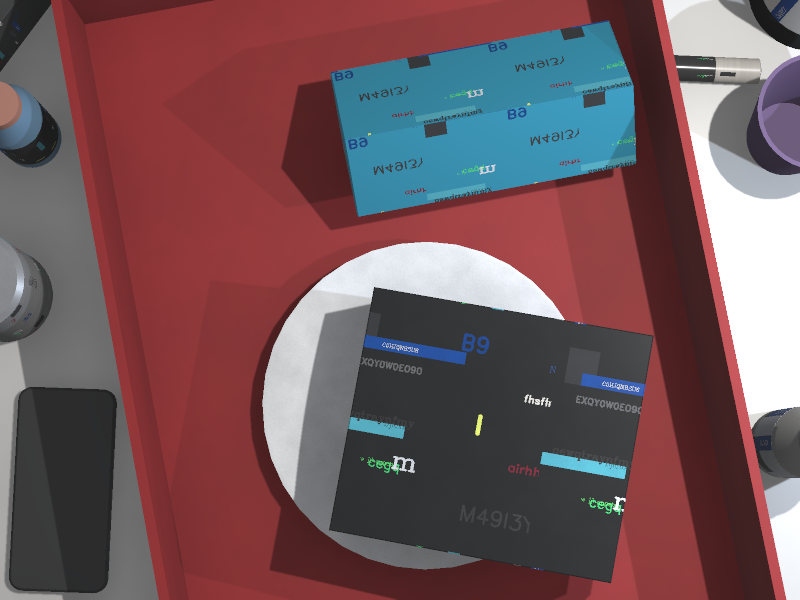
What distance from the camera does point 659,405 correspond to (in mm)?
1408

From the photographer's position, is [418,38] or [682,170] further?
[418,38]

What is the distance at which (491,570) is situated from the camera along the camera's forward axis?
1397mm

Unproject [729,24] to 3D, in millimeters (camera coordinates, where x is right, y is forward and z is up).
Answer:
(240, 1435, 201)

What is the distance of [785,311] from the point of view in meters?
1.418

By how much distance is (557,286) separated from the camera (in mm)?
1415

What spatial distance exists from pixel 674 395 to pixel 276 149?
33.6cm

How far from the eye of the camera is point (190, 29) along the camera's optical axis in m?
1.428

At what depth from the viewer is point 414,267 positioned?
1399 mm

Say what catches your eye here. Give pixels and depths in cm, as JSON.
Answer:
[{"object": "battery", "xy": [718, 69], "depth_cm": 141.4}]

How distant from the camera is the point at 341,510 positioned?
1304 millimetres

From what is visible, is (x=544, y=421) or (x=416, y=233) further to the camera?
(x=416, y=233)

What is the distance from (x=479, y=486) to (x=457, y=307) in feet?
0.392

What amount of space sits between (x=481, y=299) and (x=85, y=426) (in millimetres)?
295

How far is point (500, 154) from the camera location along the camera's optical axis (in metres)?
1.349

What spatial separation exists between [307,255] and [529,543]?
0.273 m

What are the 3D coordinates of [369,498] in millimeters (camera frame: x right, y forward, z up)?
(-20, 1303, -131)
